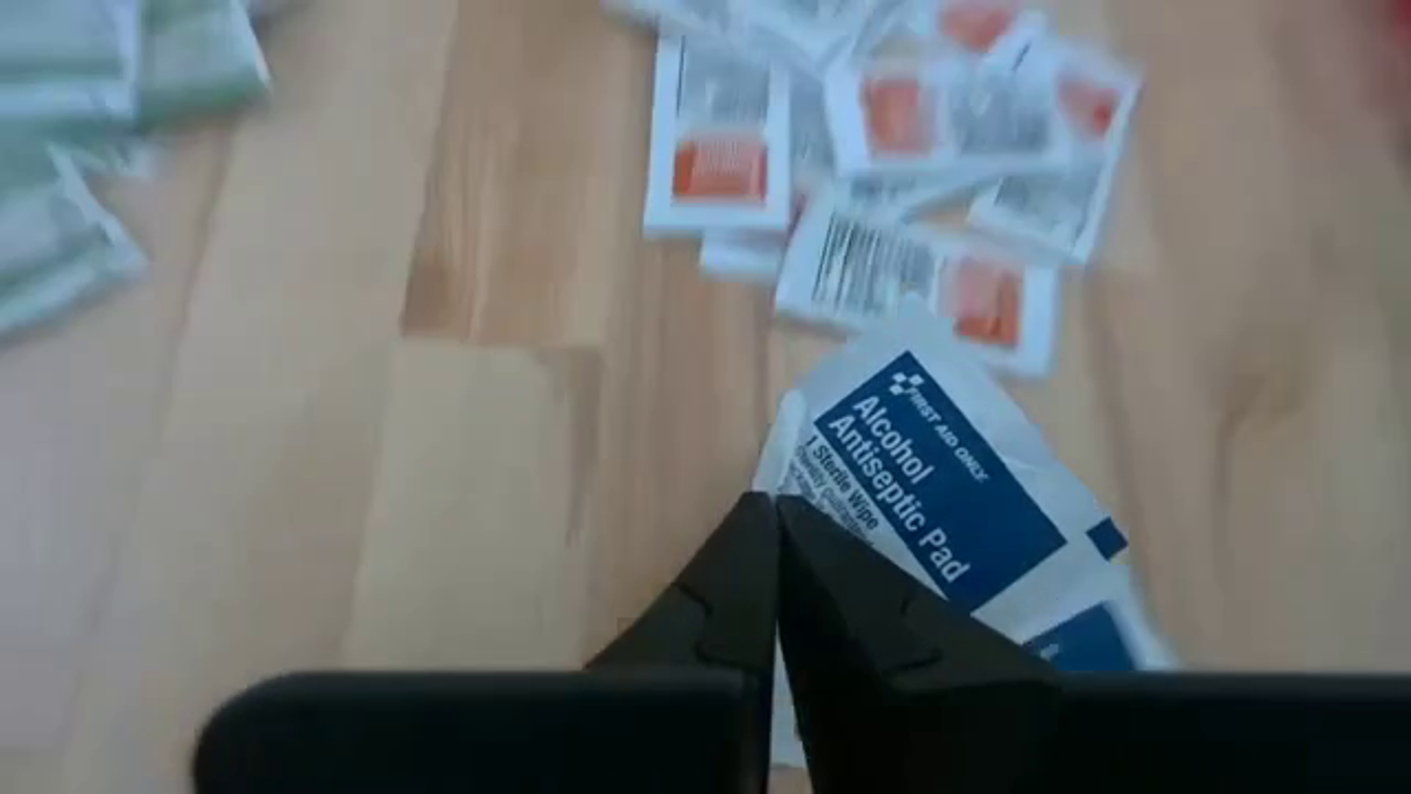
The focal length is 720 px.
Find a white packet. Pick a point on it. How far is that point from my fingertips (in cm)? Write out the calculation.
Where the fingertips would meet: pixel (775, 523), depth ≈ 10.9 cm
White packet: pixel (717, 168), depth ≈ 16.7 cm
Forward = object depth - fingertip depth = 16.7 - 10.9 = 5.8 cm
Right of the fingertips ≈ -0.8 cm
Down from the fingertips ≈ -7.3 cm
Distance = √(forward² + right² + down²) = √(5.8² + (-0.8)² + (-7.3)²) = 9.4 cm
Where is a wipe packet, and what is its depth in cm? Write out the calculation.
Position in the image: (865, 261)
Opposite edges: (791, 249), (1056, 316)
Size in pixels = √((1056 - 791)² + (316 - 249)²) = 273 px
Physical size ≈ 6.3 cm
Depth = focal length × physical size / size in pixels = 720 × 6.3 / 273 = 16.6 cm
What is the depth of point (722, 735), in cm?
3.6
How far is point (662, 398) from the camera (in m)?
0.151
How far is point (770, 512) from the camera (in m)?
0.098
